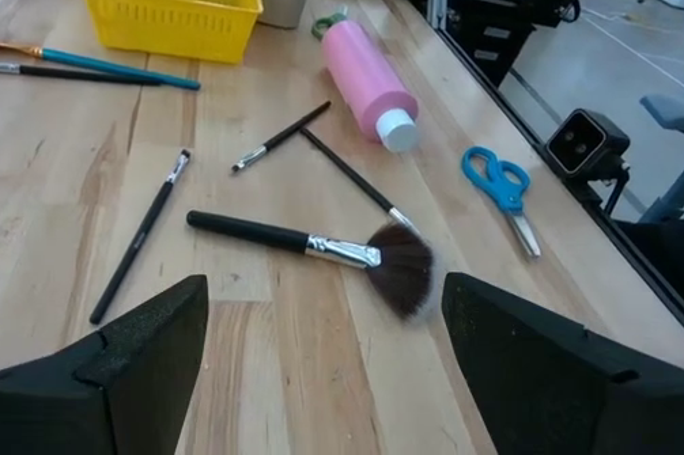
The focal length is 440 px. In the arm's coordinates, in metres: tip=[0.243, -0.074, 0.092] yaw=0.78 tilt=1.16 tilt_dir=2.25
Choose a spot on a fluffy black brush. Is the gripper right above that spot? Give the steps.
Fluffy black brush: pixel (396, 257)
Going straight down, the gripper lands at: (259, 440)
Error right in the picture ~ 0.074 m
Error up in the picture ~ 0.102 m
Picture right, in the arm's axes = (cos(yaw), sin(yaw)) = (cos(0.78), sin(0.78)) = (0.711, 0.703)
Picture up, in the arm's axes = (-sin(yaw), cos(yaw)) = (-0.703, 0.711)
Move = error right * picture right + error up * picture up = 0.074 * (0.711, 0.703) + 0.102 * (-0.703, 0.711) = (-0.019, 0.125) m
Target = tip + move = (0.243, -0.074) + (-0.019, 0.125) = (0.224, 0.051) m
Length of the move = sqrt((-0.019)**2 + 0.125**2) = 0.126 m
Lined up (within 0.02 m)? 0.126 >= 0.02, so no
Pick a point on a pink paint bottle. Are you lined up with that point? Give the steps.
Pink paint bottle: pixel (384, 106)
Going straight down, the gripper lands at: (259, 440)
Error right in the picture ~ 0.081 m
Error up in the picture ~ 0.235 m
Picture right, in the arm's axes = (cos(yaw), sin(yaw)) = (cos(0.78), sin(0.78)) = (0.711, 0.703)
Picture up, in the arm's axes = (-sin(yaw), cos(yaw)) = (-0.703, 0.711)
Move = error right * picture right + error up * picture up = 0.081 * (0.711, 0.703) + 0.235 * (-0.703, 0.711) = (-0.108, 0.224) m
Target = tip + move = (0.243, -0.074) + (-0.108, 0.224) = (0.135, 0.150) m
Length of the move = sqrt((-0.108)**2 + 0.224**2) = 0.249 m
Lined up (within 0.02 m)? 0.249 >= 0.02, so no
